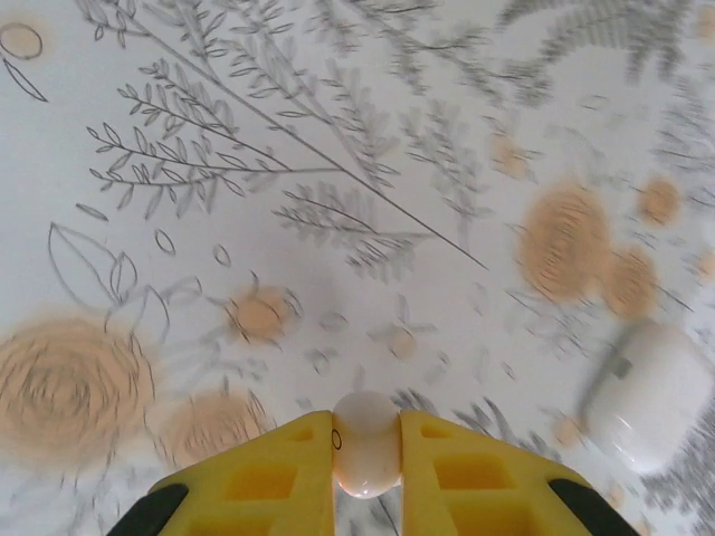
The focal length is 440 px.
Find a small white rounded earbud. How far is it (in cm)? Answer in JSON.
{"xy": [366, 438], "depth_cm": 8.3}
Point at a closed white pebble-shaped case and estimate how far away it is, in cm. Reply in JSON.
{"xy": [650, 391], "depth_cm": 17.0}
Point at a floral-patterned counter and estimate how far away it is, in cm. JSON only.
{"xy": [279, 168], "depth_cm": 12.9}
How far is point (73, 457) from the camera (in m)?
0.116
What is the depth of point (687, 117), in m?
0.190
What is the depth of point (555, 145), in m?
0.165
